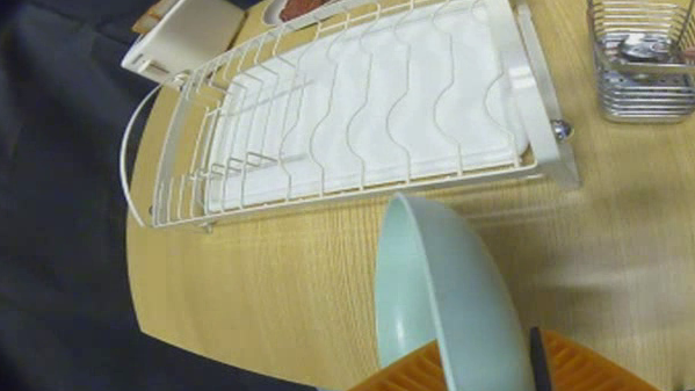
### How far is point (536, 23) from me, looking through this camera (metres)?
0.292 m

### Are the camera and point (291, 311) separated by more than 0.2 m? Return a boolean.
true

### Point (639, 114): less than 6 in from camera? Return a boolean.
false

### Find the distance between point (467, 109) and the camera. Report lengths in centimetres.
30.3 cm

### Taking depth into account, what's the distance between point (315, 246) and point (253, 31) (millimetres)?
445 mm

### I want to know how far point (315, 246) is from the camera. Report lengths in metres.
0.354 m

